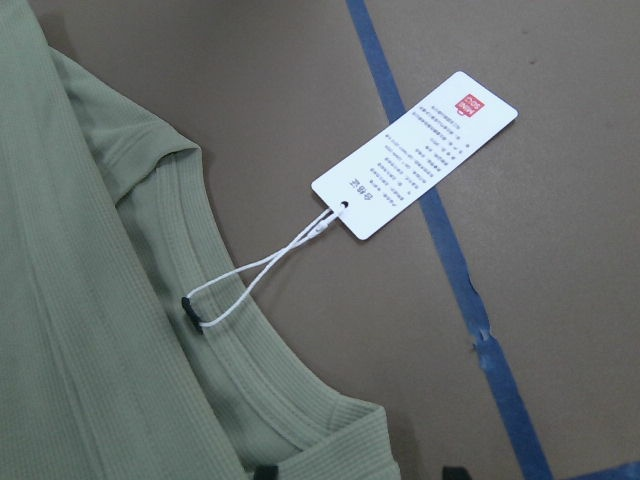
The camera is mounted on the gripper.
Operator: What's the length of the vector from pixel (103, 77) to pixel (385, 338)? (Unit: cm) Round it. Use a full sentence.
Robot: Pixel (103, 77) and pixel (385, 338) sit about 23 cm from each other.
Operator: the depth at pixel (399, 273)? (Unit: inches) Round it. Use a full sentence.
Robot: Along the camera's viewing axis, pixel (399, 273) is 8 in out.
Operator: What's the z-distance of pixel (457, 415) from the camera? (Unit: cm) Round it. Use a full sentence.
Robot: The range from the camera to pixel (457, 415) is 18 cm.
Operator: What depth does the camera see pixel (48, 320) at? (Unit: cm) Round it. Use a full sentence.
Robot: The camera sees pixel (48, 320) at a depth of 23 cm.
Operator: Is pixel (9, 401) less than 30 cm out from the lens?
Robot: yes
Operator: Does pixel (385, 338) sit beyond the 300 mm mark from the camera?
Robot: no
